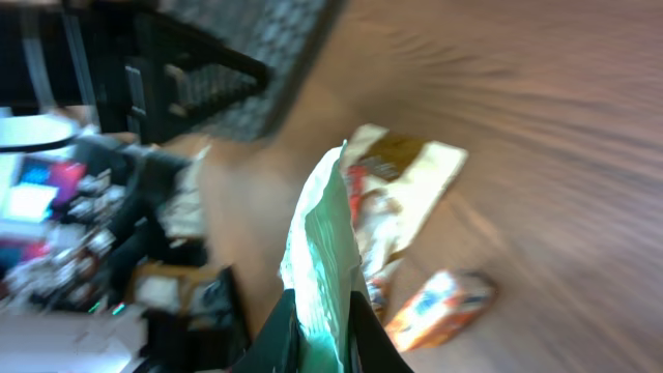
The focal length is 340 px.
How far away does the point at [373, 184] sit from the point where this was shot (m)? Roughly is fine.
The camera is 0.36 metres from the point at [373, 184].
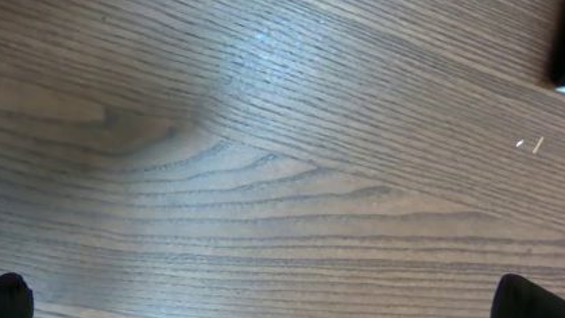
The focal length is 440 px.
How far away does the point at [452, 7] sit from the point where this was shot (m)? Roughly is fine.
The camera is 0.28 metres from the point at [452, 7].
